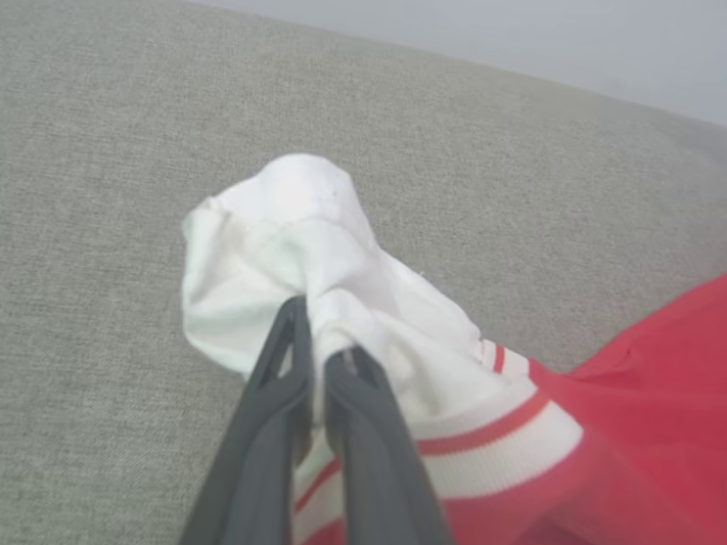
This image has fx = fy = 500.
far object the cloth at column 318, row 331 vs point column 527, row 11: point column 527, row 11
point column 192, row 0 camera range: 0.518 m
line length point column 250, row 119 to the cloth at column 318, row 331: 0.205 m
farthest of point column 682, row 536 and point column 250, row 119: point column 250, row 119
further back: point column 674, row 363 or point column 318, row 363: point column 674, row 363
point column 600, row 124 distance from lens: 0.376 m
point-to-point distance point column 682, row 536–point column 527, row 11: 0.560 m
